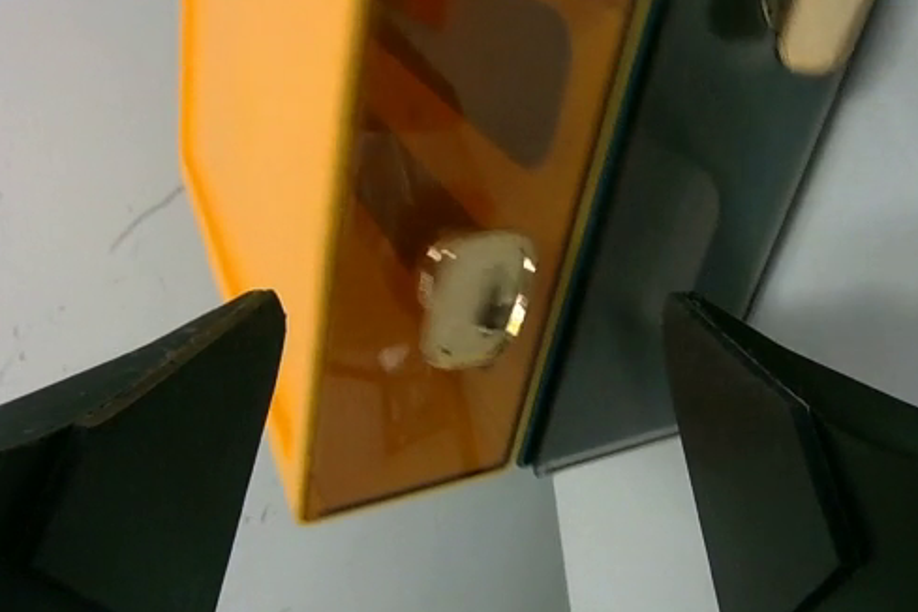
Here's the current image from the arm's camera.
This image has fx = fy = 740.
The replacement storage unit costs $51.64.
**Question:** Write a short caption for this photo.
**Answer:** A glossy orange box-like object beside a dark grey one, seen between two black gripper fingers.

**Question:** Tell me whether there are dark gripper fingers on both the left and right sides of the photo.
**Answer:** Yes, on both sides.

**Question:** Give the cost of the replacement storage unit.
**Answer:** The replacement storage unit costs $51.64.

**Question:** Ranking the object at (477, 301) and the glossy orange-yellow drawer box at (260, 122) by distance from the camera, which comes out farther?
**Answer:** the glossy orange-yellow drawer box

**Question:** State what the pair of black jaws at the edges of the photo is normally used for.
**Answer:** They are normally used for gripping and holding objects.

